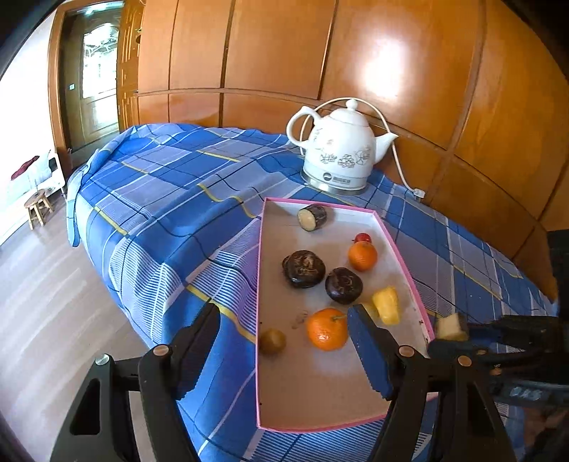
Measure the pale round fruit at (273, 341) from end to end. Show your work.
Physical size ≈ 2.4 cm
Endpoints: (258, 341), (286, 341)
Apparent size = 286 - 258 = 28 px
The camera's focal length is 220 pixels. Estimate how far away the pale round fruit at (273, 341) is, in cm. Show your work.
Depth = focal length × physical size / apparent size = 220 × 2.4 / 28 = 18.9 cm
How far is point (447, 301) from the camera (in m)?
0.263
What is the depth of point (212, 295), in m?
0.227
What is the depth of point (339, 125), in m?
0.362
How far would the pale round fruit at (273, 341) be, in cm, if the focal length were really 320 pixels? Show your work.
Depth = focal length × physical size / apparent size = 320 × 2.4 / 28 = 27.4 cm
